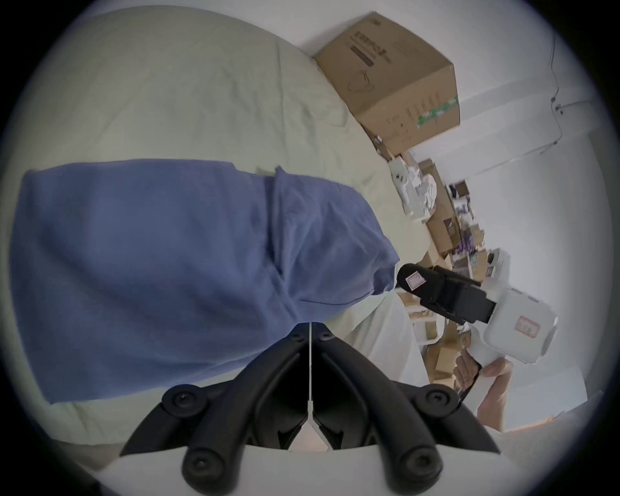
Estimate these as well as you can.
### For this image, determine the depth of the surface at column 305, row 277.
176 mm

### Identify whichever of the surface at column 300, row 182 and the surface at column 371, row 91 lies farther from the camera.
The surface at column 371, row 91

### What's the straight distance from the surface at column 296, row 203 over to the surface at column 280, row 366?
153 mm

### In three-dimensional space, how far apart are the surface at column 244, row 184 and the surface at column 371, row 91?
754 mm

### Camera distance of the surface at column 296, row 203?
186 mm

